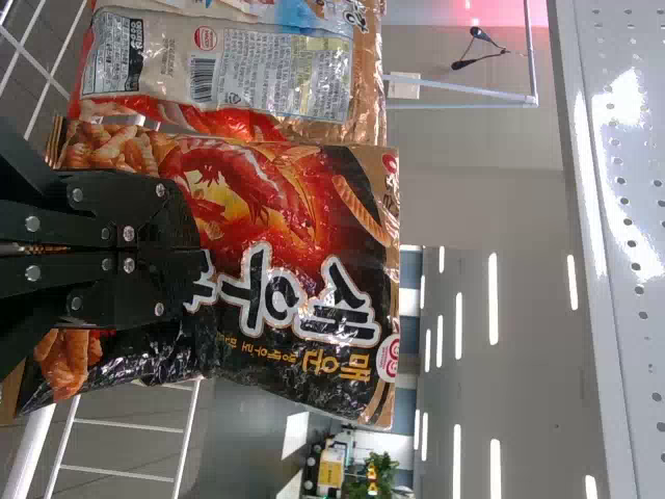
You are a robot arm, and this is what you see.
I'm wondering how far the surface at (451, 37) is from the surface at (516, 55). A rough figure will do. Reply in plain English.
Answer: Straight-line distance, the surface at (516, 55) to the surface at (451, 37): 0.3 m.
I'm wondering how far the surface at (617, 52) is from the surface at (495, 102). A rough figure will do. Reply in plain English.
Answer: Straight-line distance, the surface at (495, 102) to the surface at (617, 52): 1.0 m.
I'm wondering how far the surface at (441, 185) is from the surface at (101, 95). A rough figure will do. Reply in plain English.
Answer: Straight-line distance, the surface at (101, 95) to the surface at (441, 185): 1.4 m.
Which is further off, the surface at (495, 102) or the surface at (101, 95)? Reply in plain English.
Answer: Between the surface at (495, 102) and the surface at (101, 95), the one lying at greater depth is the surface at (495, 102).
